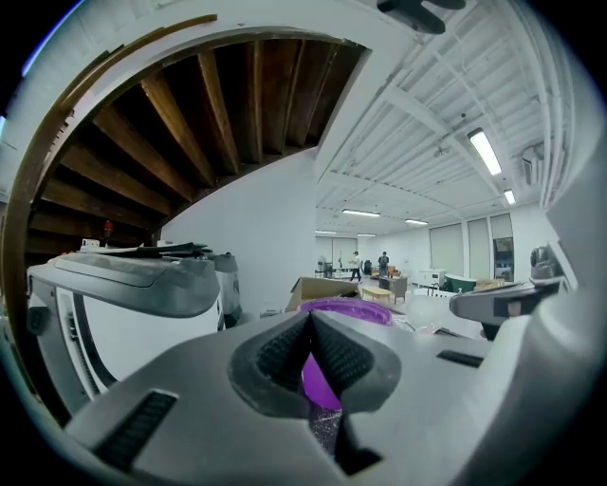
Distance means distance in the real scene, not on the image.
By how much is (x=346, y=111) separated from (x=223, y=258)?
1.591 metres

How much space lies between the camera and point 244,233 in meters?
1.380

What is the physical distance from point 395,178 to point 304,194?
78.61 inches

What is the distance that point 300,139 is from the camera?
4.635 feet

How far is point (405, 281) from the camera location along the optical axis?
11.609 ft

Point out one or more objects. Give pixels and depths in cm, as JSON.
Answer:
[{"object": "bowl", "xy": [349, 309], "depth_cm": 29.1}]

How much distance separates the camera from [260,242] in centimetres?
143.2

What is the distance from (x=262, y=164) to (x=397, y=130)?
65.86 inches

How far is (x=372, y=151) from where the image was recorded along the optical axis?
177.7cm

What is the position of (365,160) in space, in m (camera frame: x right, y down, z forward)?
(0.928, -1.273, 2.012)

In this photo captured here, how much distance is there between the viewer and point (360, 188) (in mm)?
2730

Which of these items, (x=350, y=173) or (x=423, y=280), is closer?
(x=350, y=173)

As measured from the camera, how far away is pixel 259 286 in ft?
4.585

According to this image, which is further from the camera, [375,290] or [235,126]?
[375,290]

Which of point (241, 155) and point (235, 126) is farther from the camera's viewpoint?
point (241, 155)

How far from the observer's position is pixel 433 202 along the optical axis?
117.67 inches

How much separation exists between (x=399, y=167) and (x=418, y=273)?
3987mm

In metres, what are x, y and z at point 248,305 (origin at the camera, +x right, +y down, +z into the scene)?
(-0.600, 0.664, 1.346)
